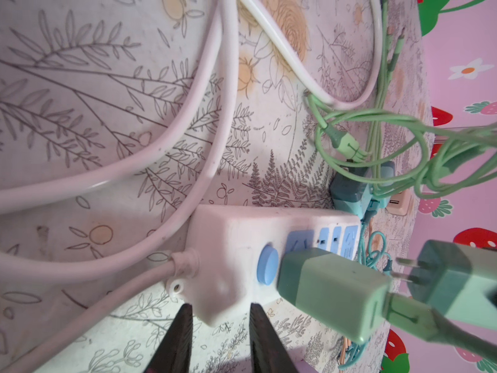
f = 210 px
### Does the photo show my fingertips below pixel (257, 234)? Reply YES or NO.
YES.

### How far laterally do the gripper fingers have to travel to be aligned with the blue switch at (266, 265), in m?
Right 0.022 m.

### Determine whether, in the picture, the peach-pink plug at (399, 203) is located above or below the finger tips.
Above.

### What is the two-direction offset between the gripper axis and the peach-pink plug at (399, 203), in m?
Right 0.287 m / down 0.079 m.

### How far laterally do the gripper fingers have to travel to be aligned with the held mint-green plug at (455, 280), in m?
Right 0.119 m.

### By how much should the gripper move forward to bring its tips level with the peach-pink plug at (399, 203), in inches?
9.2 in.

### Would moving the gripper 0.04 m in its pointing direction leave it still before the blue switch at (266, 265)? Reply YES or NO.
NO.

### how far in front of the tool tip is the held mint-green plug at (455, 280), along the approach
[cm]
1.4 cm.

